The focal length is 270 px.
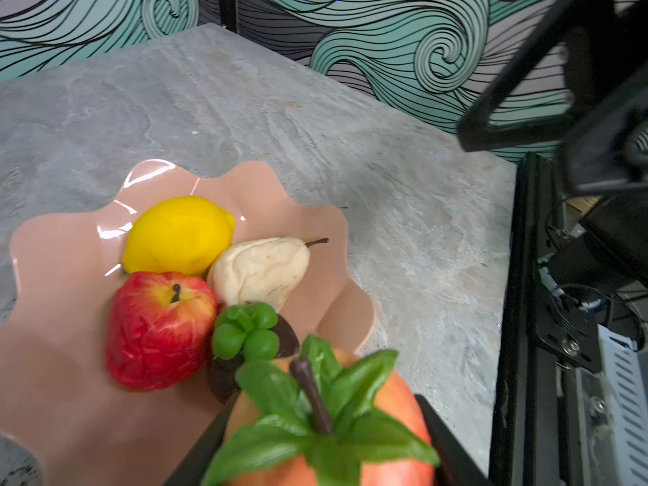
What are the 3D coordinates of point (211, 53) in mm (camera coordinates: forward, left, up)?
(541, 220, 346)

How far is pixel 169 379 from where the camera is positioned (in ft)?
0.588

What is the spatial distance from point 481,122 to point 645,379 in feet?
1.173

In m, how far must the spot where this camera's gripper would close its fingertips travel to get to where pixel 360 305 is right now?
0.119

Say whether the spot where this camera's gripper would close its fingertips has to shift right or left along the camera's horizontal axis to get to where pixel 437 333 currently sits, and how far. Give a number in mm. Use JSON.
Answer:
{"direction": "right", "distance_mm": 117}

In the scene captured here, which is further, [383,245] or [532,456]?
[383,245]

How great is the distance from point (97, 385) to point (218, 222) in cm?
12.9

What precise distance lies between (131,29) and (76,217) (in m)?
0.498

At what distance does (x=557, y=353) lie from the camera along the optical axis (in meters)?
0.280

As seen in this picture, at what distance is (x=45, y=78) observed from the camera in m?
0.401

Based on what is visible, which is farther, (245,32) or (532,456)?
(245,32)

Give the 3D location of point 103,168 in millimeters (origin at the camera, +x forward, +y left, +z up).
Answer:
(323, 260, 82)

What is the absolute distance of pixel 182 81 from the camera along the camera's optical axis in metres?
0.463

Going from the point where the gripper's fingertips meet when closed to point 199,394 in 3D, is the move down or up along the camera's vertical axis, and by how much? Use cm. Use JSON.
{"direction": "down", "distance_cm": 4.9}

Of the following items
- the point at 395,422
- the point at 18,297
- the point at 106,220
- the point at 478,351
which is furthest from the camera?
the point at 478,351

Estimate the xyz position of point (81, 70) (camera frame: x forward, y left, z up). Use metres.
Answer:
(0.430, 0.378, 0.252)

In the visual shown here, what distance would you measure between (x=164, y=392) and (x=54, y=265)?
0.115 metres

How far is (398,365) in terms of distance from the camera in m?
0.250

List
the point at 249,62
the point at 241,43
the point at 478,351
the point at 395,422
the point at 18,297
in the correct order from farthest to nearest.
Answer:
the point at 241,43 → the point at 249,62 → the point at 478,351 → the point at 18,297 → the point at 395,422

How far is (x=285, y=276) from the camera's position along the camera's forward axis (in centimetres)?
21.0

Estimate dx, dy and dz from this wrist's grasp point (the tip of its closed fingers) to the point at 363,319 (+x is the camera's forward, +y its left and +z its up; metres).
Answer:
(0.105, -0.030, 0.000)

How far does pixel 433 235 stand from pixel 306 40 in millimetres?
529

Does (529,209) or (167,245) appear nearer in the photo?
(167,245)

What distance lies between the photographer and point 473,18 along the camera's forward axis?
1.571ft

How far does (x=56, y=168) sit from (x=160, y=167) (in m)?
0.168

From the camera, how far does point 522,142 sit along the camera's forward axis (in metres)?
0.140

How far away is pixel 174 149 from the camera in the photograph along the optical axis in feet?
1.194
